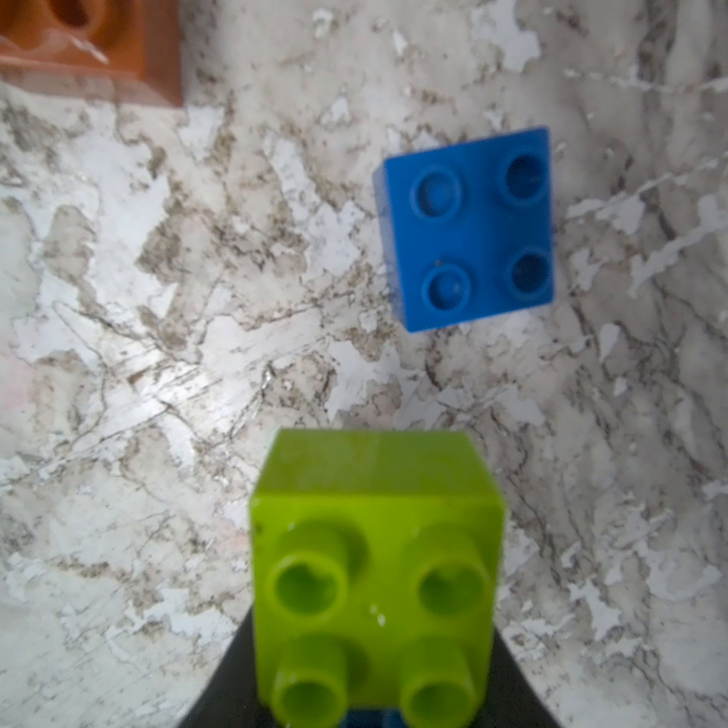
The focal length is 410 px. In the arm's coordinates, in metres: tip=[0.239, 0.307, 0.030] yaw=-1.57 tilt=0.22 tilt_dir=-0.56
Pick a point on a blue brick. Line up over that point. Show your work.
Blue brick: at (463, 198)
Where the gripper would land: (347, 524)
Error right in the picture ≈ 0.020 m
Error up in the picture ≈ 0.082 m
Picture right, in the arm's axes = (cos(yaw), sin(yaw)) = (cos(-1.57), sin(-1.57)) = (0.001, -1.000)
Picture up, in the arm's axes = (-sin(yaw), cos(yaw)) = (1.000, 0.001)
Move = error right × picture right + error up × picture up = 0.020 × (0.001, -1.000) + 0.082 × (1.000, 0.001) = (0.082, -0.020) m
Goal = tip + move = (0.239, 0.307) + (0.082, -0.020) = (0.321, 0.287) m
Distance to move = √(0.082² + (-0.020)²) = 0.084 m
Lined up to begin with (within 0.02 m)? 0.084 ≥ 0.02, so no
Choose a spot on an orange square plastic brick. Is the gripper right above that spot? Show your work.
Orange square plastic brick: at (115, 39)
Where the gripper would land: (347, 524)
Error right in the picture ≈ -0.040 m
Error up in the picture ≈ 0.103 m
Picture right, in the arm's axes = (cos(yaw), sin(yaw)) = (cos(-1.57), sin(-1.57)) = (0.001, -1.000)
Picture up, in the arm's axes = (-sin(yaw), cos(yaw)) = (1.000, 0.001)
Move = error right × picture right + error up × picture up = -0.040 × (0.001, -1.000) + 0.103 × (1.000, 0.001) = (0.103, 0.040) m
Goal = tip + move = (0.239, 0.307) + (0.103, 0.040) = (0.342, 0.347) m
Distance to move = √(0.103² + 0.040²) = 0.110 m
Lined up (within 0.02 m)? 0.110 ≥ 0.02, so no
